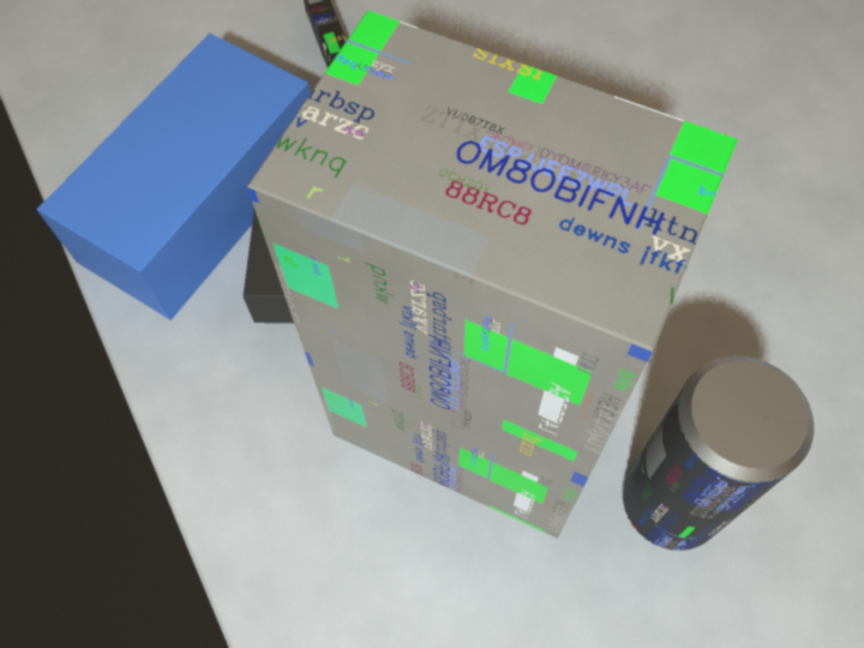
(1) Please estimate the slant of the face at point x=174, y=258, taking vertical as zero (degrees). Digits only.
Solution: 0
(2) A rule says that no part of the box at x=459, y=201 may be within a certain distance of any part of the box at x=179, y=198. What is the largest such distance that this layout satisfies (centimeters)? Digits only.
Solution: 11
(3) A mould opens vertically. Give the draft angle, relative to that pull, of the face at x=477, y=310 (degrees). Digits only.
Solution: 0
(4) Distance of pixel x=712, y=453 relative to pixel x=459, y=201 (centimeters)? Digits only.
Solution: 15
